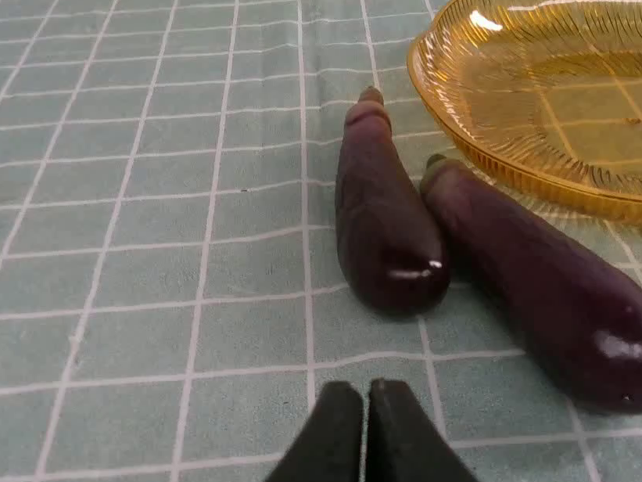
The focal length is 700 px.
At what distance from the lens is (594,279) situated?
0.775ft

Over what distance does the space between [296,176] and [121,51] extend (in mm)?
188

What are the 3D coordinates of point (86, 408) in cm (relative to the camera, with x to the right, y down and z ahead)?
(-8.5, 6.1, 26.0)

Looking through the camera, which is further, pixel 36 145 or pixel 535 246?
pixel 36 145

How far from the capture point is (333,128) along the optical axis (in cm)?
39.1

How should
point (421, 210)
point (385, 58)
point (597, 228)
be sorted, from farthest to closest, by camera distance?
point (385, 58) → point (597, 228) → point (421, 210)

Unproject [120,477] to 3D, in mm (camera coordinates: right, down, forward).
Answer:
(-67, 79, 238)

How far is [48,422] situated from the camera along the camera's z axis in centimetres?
25.7

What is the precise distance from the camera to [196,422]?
0.252m

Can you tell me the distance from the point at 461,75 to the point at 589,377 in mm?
228

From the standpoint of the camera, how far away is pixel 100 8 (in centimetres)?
52.5

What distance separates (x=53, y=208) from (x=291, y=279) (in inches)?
5.10

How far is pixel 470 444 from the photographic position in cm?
23.9

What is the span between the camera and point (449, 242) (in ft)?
0.947

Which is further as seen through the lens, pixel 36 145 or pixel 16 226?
pixel 36 145

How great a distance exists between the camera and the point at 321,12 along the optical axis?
0.502 metres

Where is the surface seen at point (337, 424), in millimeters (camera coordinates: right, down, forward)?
(2, 25, 97)

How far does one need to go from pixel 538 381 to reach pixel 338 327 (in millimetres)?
79

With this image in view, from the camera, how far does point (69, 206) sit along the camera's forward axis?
1.153 ft

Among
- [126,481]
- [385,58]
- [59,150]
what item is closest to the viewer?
[126,481]

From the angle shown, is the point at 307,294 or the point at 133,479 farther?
the point at 307,294

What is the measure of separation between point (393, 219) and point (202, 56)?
0.807 feet

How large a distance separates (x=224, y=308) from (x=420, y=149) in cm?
14.4
